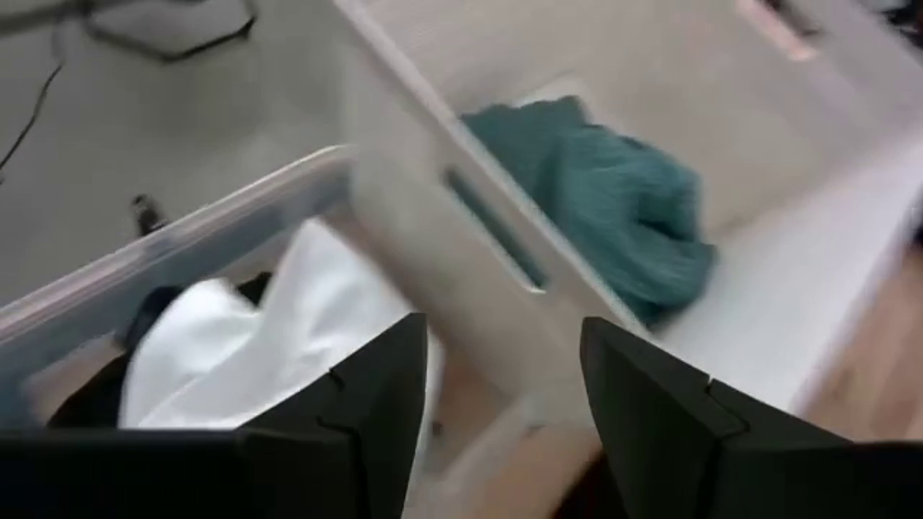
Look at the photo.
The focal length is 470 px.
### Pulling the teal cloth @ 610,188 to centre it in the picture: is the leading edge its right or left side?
left

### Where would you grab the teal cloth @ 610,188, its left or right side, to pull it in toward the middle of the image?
left

